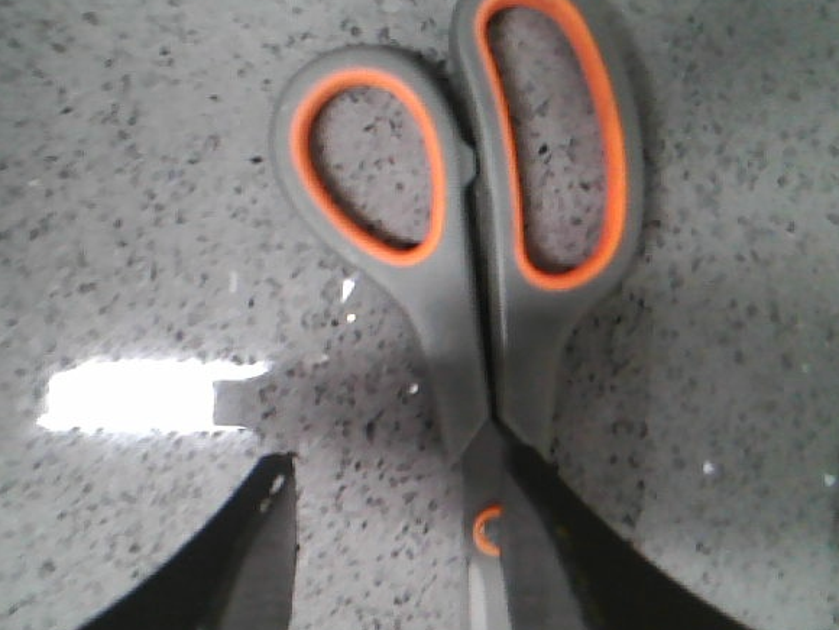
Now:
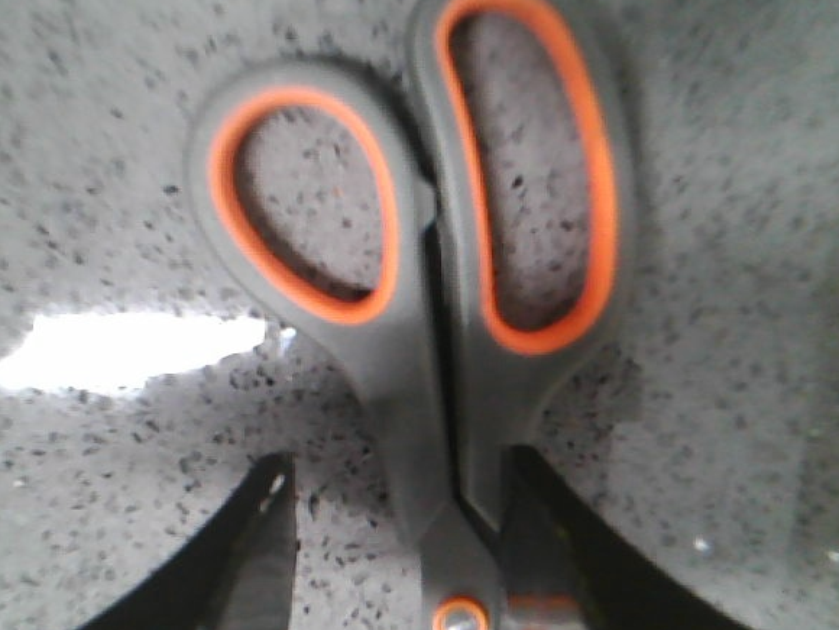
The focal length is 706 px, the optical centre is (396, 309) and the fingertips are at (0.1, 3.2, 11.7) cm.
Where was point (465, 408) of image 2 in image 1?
[499, 340]
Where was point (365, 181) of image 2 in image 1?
[415, 150]
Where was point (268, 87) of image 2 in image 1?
[337, 69]
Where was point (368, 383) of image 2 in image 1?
[418, 317]
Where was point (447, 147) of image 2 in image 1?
[484, 116]
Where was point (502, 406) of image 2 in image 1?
[531, 338]
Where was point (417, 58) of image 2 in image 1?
[459, 44]
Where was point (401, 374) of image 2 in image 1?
[445, 312]
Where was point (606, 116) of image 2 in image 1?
[616, 91]
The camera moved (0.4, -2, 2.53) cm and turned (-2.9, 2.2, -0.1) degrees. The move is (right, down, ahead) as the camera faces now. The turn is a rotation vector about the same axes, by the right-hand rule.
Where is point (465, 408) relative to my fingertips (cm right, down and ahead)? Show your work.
In image 1: (499, 340)
Lens distortion: small
With the camera's turn undone = (499, 340) rotated by (2.9, -2.2, 0.1) degrees = (471, 304)
Parallax in y = 304 − 408 = -104 px
Pixels from centre = 304 − 309 = -5 px
Depth = (focal length × move down − pixels from centre × move ahead) / parallax = (706 × (-2) − (-5) × 2.53) / (-104) = (-1412 − (-12.65)) / (-104) = -1399.35 / (-104) = 13.5 cm
Right of the camera = (x − centre x) × depth / focal length = (465 − 396) × 13.5 / 706 = 1.3 cm
Down from the camera = (y − centre y) × depth / focal length = (408 − 309) × 13.5 / 706 = 1.9 cm
Offset = (right, down, depth) − fingertips = (1.3, 1.9, 13.5) − (0.1, 3.2, 11.7) = (1.2, -1.3, 1.8) cm
Would the fingertips close on that exact spot? no
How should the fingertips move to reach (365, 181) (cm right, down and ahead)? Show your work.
In image 1: (415, 150)
Lens distortion: small
With the camera's turn undone = (415, 150) rotated by (2.9, -2.2, 0.1) degrees = (388, 112)
Parallax in y = 112 − 181 = -69 px
Pixels from centre = 112 − 309 = -197 px
Depth = (focal length × move down − pixels from centre × move ahead) / parallax = (706 × (-2) − (-197) × 2.53) / (-69) = (-1412 − (-498.41)) / (-69) = -913.59 / (-69) = 13.2 cm
Right of the camera = (x − centre x) × depth / focal length = (365 − 396) × 13.2 / 706 = -0.6 cm
Down from the camera = (y − centre y) × depth / focal length = (181 − 309) × 13.2 / 706 = -2.4 cm
Offset = (right, down, depth) − fingertips = (-0.6, -2.4, 13.2) − (0.1, 3.2, 11.7) = (-0.7, -5.6, 1.5) cm
Would the fingertips close on that exact spot? no
